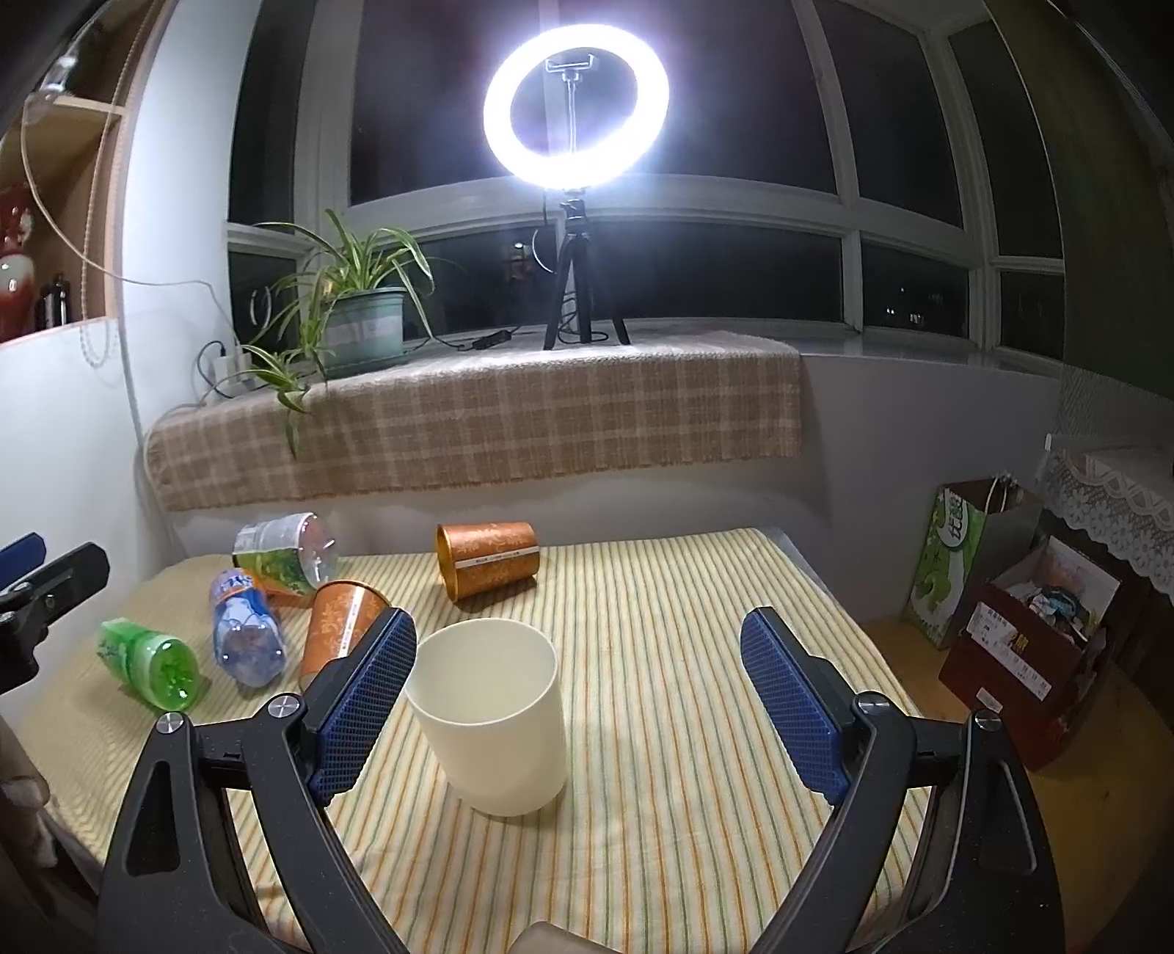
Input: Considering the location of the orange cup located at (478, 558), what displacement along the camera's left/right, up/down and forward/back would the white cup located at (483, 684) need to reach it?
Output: 1.3in to the left; 1.9in up; 5.7in forward
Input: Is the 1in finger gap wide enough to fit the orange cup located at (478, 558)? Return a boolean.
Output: false
